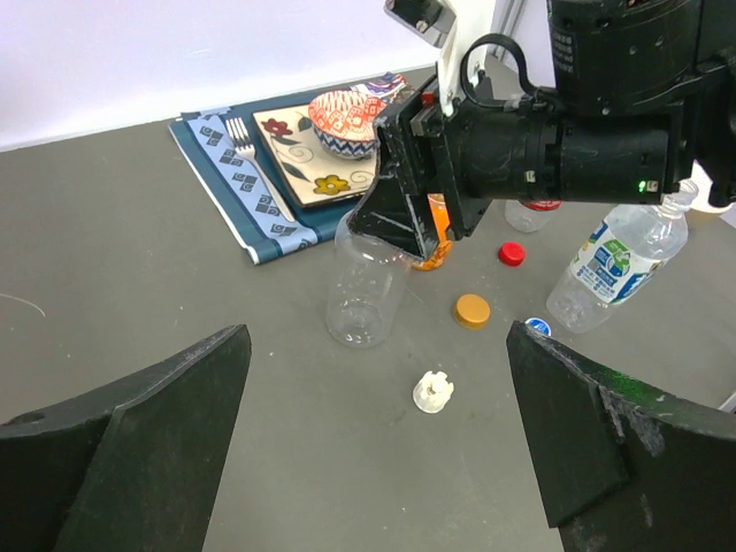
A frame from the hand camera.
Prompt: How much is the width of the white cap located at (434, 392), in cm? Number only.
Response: 3.3

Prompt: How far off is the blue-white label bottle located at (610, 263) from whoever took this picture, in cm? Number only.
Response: 42.7

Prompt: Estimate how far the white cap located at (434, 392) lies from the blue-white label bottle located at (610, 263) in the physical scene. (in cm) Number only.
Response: 20.8

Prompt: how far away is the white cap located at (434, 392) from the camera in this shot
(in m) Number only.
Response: 0.415

